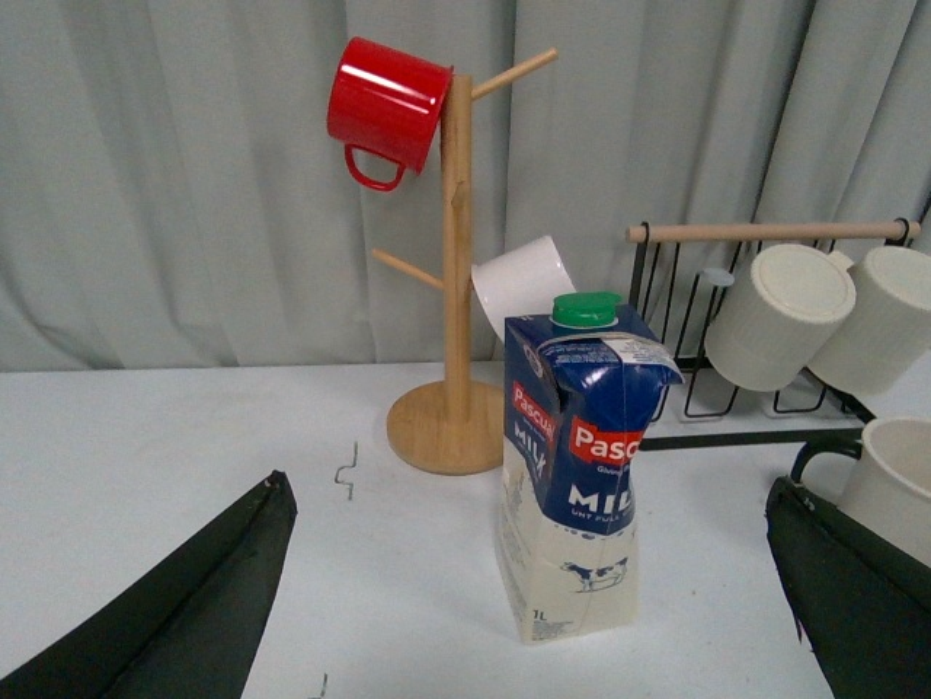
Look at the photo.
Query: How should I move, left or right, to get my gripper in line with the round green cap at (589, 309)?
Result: Right.
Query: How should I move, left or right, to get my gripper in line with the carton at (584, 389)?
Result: Right.
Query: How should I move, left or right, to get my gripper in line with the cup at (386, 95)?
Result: Left.
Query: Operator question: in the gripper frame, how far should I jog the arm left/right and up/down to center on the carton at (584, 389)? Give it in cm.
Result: 4.0cm right, 6.0cm down.
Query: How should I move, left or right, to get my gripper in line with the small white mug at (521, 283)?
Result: Right.
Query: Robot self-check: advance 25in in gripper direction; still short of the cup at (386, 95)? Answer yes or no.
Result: No.
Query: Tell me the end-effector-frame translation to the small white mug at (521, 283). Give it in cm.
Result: 3.2cm right, 9.5cm down, 31.6cm forward.
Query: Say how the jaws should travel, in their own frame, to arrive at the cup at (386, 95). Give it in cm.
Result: 5.7cm left, 3.2cm up, 31.2cm forward.
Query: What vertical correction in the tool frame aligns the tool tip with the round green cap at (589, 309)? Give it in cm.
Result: 4.6cm down.
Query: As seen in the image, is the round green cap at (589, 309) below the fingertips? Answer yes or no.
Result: No.
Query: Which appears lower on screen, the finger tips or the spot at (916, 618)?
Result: The spot at (916, 618).
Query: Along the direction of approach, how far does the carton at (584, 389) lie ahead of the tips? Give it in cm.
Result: 12.1cm.
